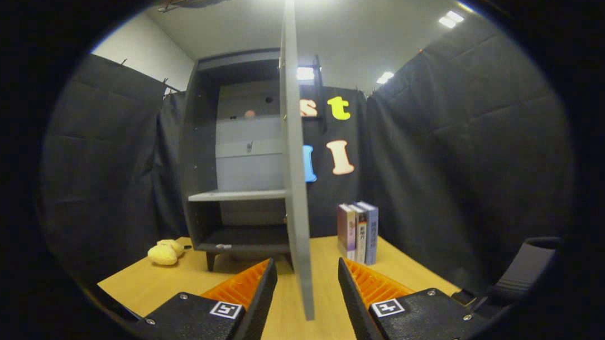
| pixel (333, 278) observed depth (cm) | 47.2 |
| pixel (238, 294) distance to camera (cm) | 8.5 |
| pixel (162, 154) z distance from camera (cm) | 97.1 |
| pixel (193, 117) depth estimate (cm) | 56.1 |
